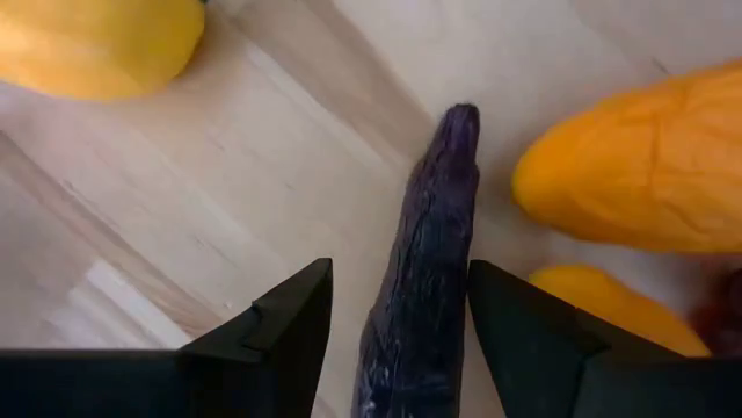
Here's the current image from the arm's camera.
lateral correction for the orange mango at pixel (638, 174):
right
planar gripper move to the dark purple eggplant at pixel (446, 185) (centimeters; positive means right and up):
[+0.9, +2.8]
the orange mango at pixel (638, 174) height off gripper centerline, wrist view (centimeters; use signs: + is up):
+3.5
